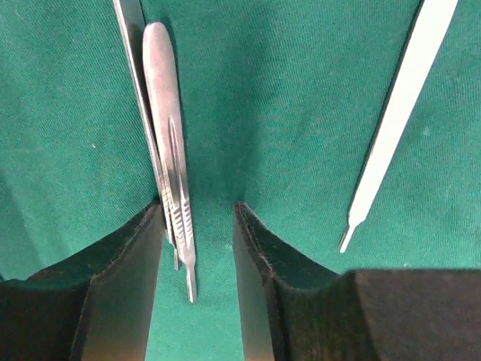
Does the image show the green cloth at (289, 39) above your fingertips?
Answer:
Yes.
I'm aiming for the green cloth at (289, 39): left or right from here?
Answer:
Right.
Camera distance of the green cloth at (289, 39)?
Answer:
11.5 centimetres.
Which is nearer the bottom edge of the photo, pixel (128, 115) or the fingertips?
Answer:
The fingertips.
